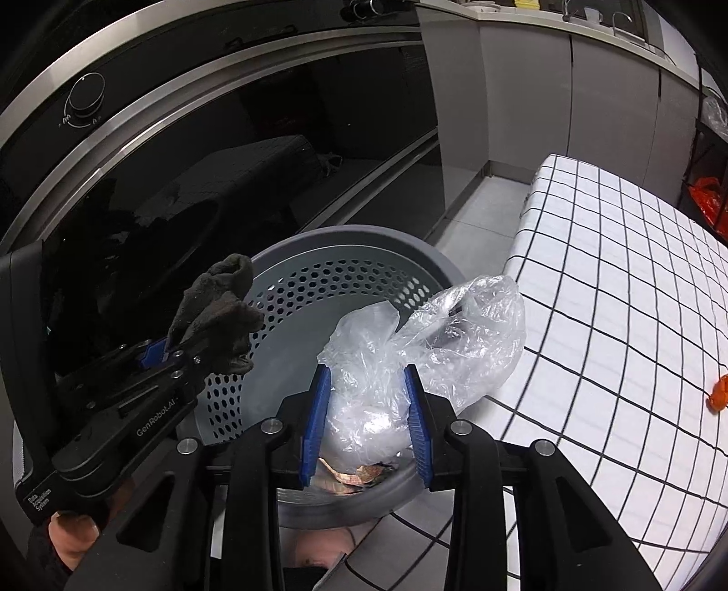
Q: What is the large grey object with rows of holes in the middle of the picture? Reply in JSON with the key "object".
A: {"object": "basket"}
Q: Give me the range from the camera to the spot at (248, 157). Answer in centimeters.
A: 29.7 cm.
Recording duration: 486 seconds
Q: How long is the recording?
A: 486 seconds
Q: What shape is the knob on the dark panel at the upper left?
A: Round
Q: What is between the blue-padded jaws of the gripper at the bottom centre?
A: A crumpled clear plastic bag is between the jaws.
